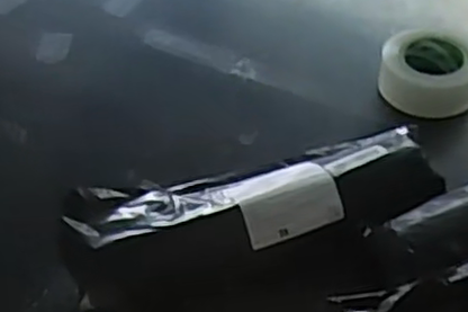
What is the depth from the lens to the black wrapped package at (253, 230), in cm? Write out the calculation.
Opposite edges: (62, 259), (444, 184)
Actual size parallel to the image plane ≈ 39.9 cm
Size in the image = √((444 - 62)² + (259 - 184)²) = 389 px
Focal length ≈ 750 px
Distance = focal length × actual size / size in the image = 750 × 39.9 / 389 = 76.9 cm
